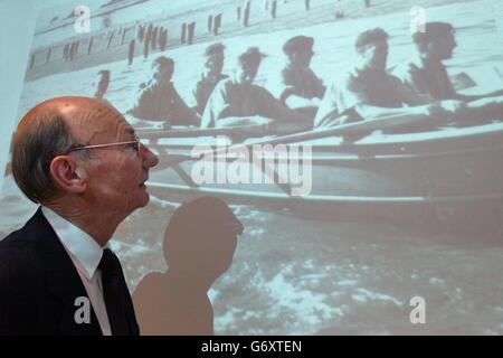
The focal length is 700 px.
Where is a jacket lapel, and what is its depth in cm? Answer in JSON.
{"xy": [63, 280], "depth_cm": 112.0}
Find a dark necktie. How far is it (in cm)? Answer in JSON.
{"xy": [113, 293], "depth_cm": 120.5}
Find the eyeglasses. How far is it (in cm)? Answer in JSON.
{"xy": [125, 144], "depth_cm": 122.4}
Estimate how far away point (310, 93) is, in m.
1.565
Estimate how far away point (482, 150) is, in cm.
141.3
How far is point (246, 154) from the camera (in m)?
1.591
